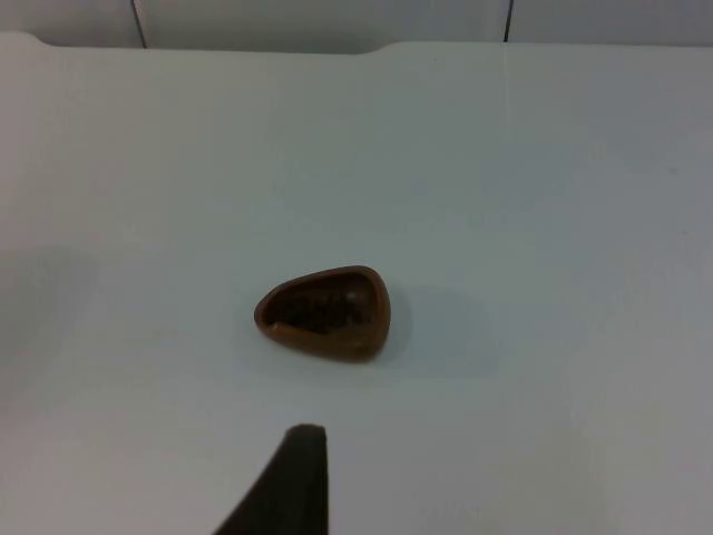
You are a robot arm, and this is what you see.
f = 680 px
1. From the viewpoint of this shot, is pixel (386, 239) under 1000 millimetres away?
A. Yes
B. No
A.
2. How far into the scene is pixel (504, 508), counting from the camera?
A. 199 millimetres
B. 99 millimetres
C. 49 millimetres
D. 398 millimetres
D.
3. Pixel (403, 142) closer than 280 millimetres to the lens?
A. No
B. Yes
A.
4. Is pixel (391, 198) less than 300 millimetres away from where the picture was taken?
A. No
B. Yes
A.
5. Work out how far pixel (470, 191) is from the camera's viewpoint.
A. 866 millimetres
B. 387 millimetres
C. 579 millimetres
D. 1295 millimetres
C.
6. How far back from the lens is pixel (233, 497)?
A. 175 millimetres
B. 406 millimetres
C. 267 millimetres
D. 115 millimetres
B.
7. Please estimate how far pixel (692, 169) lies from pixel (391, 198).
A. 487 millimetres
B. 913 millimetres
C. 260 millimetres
C.
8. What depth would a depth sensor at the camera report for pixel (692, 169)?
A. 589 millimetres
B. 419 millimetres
A.
